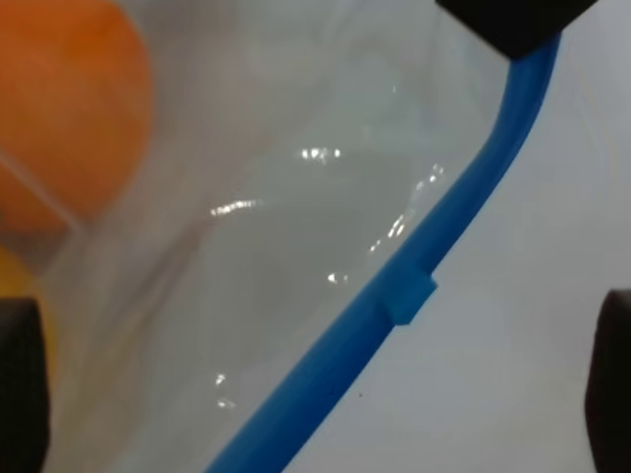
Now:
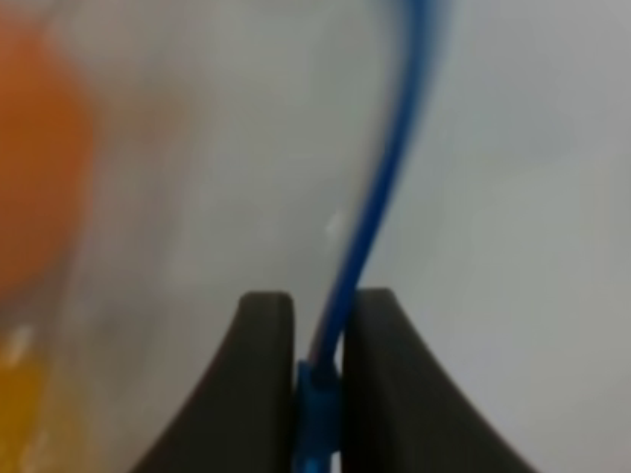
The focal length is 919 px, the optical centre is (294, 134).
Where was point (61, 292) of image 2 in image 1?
out of view
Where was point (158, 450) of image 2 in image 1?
on the gripper
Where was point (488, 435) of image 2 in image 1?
on the gripper
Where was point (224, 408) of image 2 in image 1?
on the gripper
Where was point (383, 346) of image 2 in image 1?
on the gripper
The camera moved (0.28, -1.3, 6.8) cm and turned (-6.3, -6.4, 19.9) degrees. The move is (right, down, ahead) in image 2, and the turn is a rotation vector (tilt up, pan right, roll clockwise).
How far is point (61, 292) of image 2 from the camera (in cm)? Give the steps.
Same point in image 1: out of view, so can't triangulate
Depth by eye: about 21.3 cm
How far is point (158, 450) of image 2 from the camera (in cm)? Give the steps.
Same point in image 1: it moves with the camera, so can't triangulate
Depth by eye: about 8.5 cm
